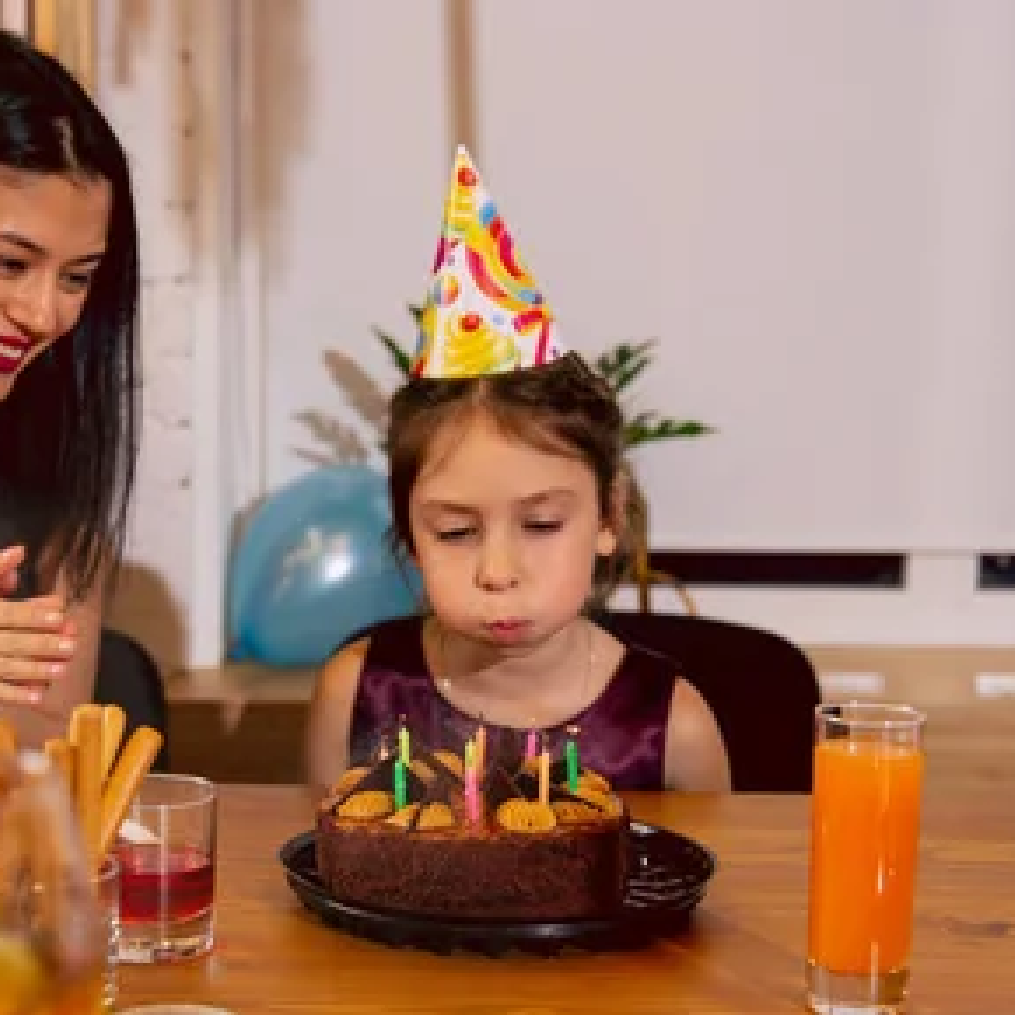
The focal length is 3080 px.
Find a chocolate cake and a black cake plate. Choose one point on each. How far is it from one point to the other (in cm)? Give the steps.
Chocolate cake: pixel (474, 841), depth: about 170.2 cm
Black cake plate: pixel (498, 936), depth: about 166.5 cm
Offset in the image plane: about 5.1 cm
Depth offset = 170.2 - 166.5 = 3.7 cm
Distance = sqrt(offset in the image plane^2 + depth offset^2) = sqrt(5.1^2 + 3.7^2) = 6.3 cm
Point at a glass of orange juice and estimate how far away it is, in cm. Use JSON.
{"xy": [862, 859], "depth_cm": 158.8}
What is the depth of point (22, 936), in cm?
112.8
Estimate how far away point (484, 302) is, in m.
2.35
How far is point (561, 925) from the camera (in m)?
1.67
